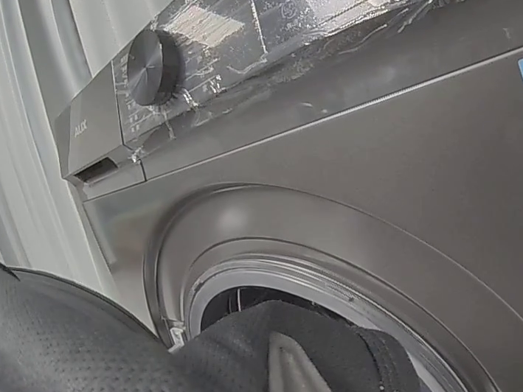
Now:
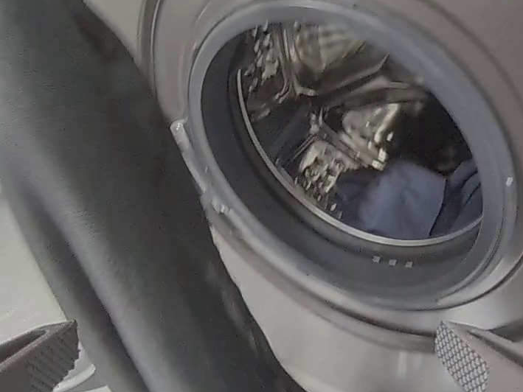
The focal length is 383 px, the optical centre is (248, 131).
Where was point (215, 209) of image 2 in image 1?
out of view
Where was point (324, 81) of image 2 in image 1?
hidden
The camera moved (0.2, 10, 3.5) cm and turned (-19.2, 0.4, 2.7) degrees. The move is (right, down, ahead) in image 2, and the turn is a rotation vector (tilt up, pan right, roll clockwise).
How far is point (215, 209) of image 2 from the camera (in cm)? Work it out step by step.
In image 1: out of view, so can't triangulate
Depth by eye ≈ 49.4 cm
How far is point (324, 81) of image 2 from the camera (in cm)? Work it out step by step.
In image 1: hidden, so can't triangulate
Depth by eye ≈ 65.5 cm
